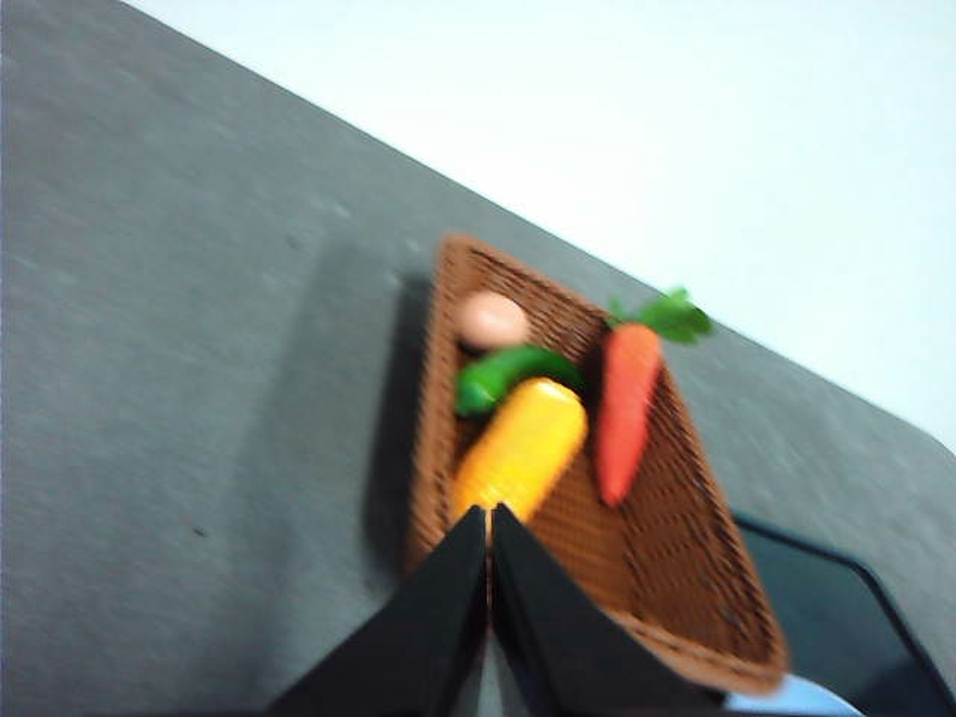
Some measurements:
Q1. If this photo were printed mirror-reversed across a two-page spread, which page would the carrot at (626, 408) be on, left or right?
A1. left

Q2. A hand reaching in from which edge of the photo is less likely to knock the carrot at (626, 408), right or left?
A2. left

